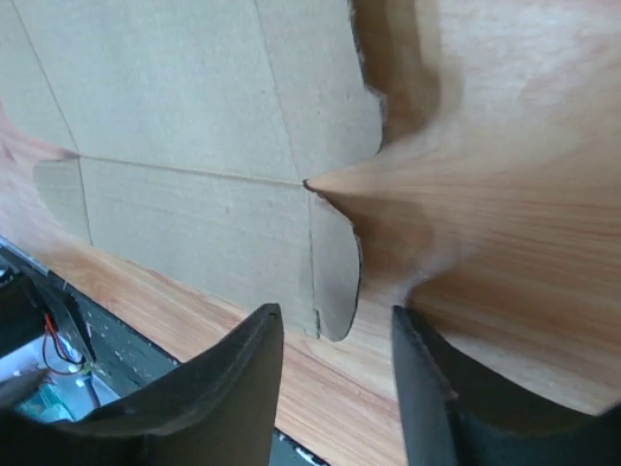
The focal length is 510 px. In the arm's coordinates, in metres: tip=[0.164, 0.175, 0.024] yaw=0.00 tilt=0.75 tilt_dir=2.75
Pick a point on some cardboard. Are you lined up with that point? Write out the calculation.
Cardboard: pixel (179, 72)
Spot straight below the gripper: (352, 292)
Offset right in the image ≈ -0.074 m
Offset up in the image ≈ 0.054 m
Image right, in the arm's axes = (cos(yaw), sin(yaw)) = (cos(0.00), sin(0.00)) = (1.000, 0.000)
Image up, in the arm's axes = (-sin(yaw), cos(yaw)) = (0.000, 1.000)
Move = offset right × image right + offset up × image up = -0.074 × (1.000, 0.000) + 0.054 × (0.000, 1.000) = (-0.074, 0.054) m
Target = tip + move = (0.164, 0.175) + (-0.074, 0.054) = (0.090, 0.229) m
Length of the move = √((-0.074)² + 0.054²) = 0.092 m
Lined up (within 0.02 m)? 0.092 ≥ 0.02, so no
